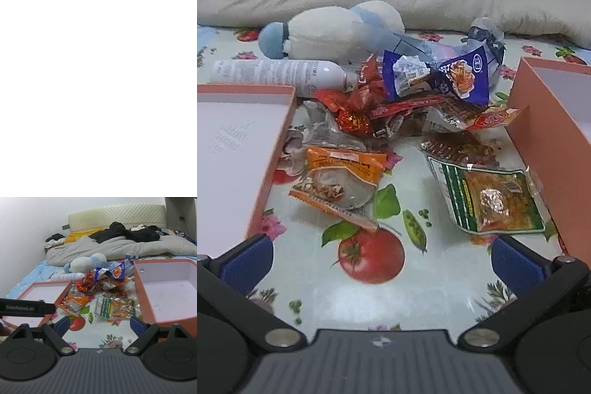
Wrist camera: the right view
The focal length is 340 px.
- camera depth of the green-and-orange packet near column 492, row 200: 41 cm.
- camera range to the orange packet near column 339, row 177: 37 cm.
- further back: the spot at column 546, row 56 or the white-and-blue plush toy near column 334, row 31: The spot at column 546, row 56.
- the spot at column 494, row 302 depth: 33 cm.
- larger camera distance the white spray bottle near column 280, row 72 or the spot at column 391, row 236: The white spray bottle near column 280, row 72.
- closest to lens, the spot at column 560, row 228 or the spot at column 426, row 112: The spot at column 560, row 228.
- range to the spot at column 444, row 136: 48 cm.
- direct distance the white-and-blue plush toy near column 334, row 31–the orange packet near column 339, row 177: 26 cm.
